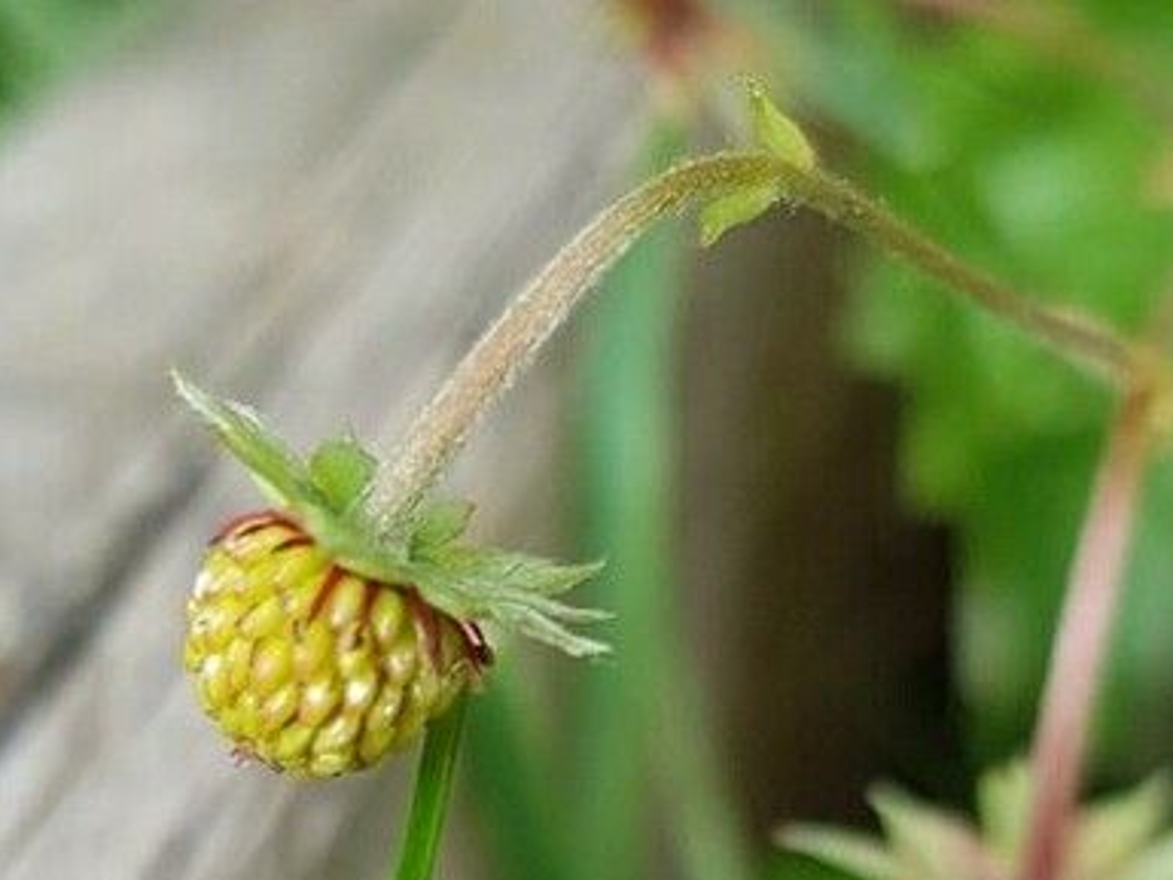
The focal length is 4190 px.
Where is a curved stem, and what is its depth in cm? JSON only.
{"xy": [671, 202], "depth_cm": 11.7}
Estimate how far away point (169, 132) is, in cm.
21.1
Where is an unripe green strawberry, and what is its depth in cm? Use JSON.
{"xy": [351, 607], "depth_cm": 11.7}
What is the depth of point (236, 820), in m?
0.162
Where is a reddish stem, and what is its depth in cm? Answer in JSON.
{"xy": [1083, 662], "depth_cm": 14.7}
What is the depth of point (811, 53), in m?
0.207
